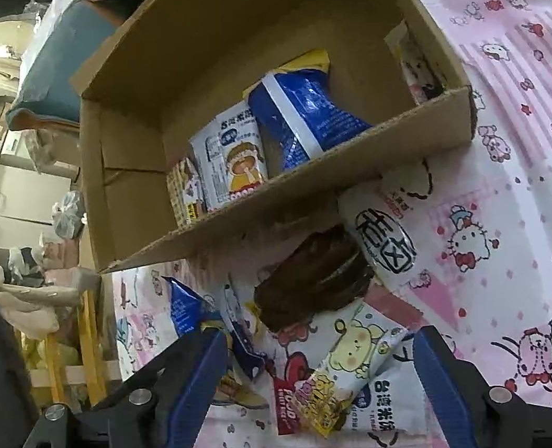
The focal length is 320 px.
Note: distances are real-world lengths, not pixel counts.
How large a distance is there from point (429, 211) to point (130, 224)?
0.821 feet

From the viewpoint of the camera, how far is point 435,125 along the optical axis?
0.119 m

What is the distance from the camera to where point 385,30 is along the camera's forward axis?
0.639 ft

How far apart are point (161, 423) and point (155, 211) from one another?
10.46 inches

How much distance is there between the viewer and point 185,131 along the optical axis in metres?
0.318

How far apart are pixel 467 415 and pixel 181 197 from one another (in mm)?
292

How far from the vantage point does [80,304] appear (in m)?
1.410

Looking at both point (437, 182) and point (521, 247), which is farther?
point (437, 182)

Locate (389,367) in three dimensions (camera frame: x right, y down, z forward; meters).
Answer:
(0.063, 0.082, 0.163)

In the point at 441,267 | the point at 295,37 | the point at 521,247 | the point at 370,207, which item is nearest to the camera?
the point at 521,247

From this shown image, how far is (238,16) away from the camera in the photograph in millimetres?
238

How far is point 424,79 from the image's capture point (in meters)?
0.168

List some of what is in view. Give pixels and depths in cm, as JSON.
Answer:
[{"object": "red-and-yellow packet", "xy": [301, 403], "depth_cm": 17.6}, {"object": "cartoon kid", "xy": [234, 161], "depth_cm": 25.3}, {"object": "dark brown glossy wrapper", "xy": [311, 281], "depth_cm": 20.7}, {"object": "yellow cartoon bear", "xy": [358, 356], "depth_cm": 16.5}]

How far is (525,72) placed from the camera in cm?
14.2

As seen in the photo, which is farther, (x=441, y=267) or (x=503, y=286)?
(x=441, y=267)

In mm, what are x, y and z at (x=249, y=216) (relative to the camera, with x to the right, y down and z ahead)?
(-16, -5, 194)

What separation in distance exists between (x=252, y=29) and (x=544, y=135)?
25.0cm

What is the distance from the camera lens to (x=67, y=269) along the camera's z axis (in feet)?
6.492
